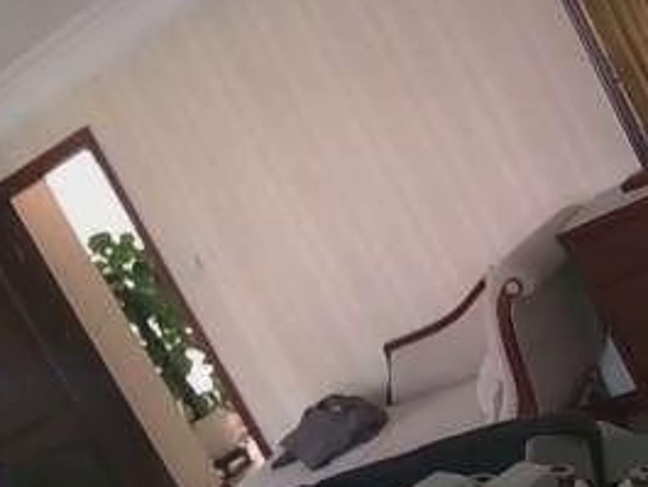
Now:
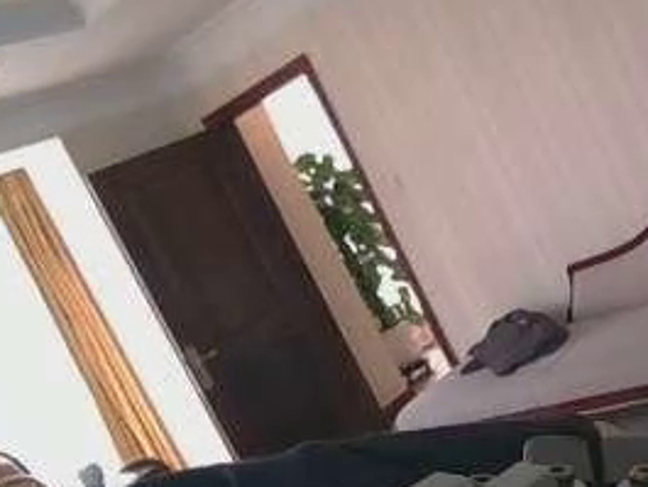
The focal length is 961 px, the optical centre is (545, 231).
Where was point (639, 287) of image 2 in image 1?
[460, 364]
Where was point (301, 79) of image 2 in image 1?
[85, 154]
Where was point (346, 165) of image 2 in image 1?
[141, 244]
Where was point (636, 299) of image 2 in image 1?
[458, 376]
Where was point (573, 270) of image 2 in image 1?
[390, 349]
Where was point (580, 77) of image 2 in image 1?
[388, 144]
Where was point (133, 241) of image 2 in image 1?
out of view
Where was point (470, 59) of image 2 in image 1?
[270, 129]
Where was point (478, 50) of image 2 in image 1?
[277, 118]
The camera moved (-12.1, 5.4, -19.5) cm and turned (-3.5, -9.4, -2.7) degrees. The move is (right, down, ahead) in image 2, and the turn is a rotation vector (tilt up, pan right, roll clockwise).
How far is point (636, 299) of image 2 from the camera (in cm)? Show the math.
Match in image 1: (458, 376)
Lens distortion: small
Without the rotation = (458, 376) rotated by (3.5, 9.4, 2.7) degrees = (611, 316)
Parallax in x = 611 − 636 = -25 px
Pixels from centre = 611 − 545 = 66 px
Depth = (focal length × move right − pixels from centre × move ahead) / parallax = (961 × (-12.1) − 66 × (-19.5)) / (-25) = (-11628.1 − (-1287)) / (-25) = -10341.1 / (-25) = 413.6 cm
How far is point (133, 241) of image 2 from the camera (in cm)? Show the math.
Match in image 1: out of view, so can't triangulate
Depth by eye ≈ 475.3 cm
